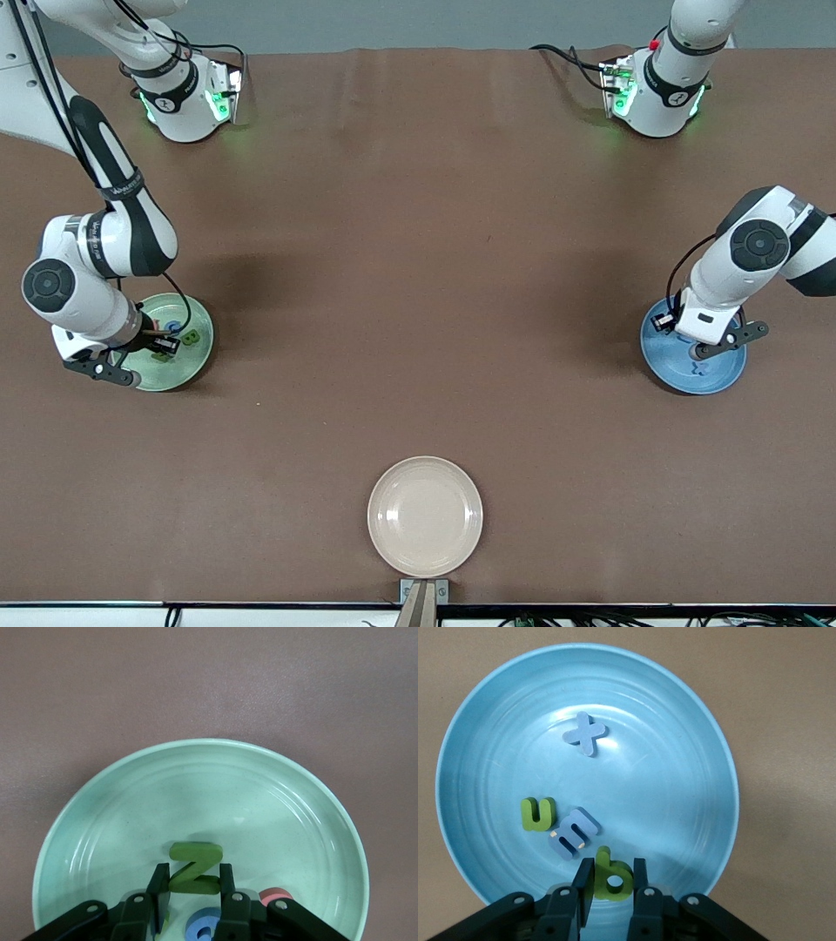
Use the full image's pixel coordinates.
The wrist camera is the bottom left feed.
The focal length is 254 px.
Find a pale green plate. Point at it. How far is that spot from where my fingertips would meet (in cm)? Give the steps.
Where the fingertips would meet: pixel (194, 877), depth ≈ 16.4 cm
Pale green plate: pixel (196, 745), depth ≈ 13.6 cm
Ahead = object depth - fingertip depth = 13.6 - 16.4 = -2.8 cm
Right of the fingertips ≈ 0.4 cm
Down from the fingertips ≈ -8.1 cm
Total distance = √(ahead² + right² + down²) = √((-2.8)² + 0.4² + (-8.1)²) = 8.6 cm
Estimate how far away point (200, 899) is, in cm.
17.2
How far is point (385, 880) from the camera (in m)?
0.178
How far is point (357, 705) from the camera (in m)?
0.159
